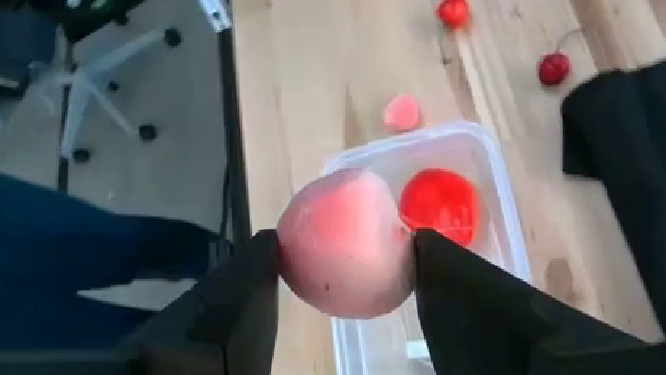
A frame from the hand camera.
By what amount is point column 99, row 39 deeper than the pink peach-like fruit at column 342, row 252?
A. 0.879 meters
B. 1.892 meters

B.

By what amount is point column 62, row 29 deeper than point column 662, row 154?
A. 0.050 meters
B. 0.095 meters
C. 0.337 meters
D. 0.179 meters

C.

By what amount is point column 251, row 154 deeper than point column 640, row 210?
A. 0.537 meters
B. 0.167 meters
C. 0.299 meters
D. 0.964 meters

B.

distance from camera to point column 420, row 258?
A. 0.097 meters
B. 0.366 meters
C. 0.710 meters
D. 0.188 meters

A.

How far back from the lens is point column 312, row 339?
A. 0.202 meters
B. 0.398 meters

B.

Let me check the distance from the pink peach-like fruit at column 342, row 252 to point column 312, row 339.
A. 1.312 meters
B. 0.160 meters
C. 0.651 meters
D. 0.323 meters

D.

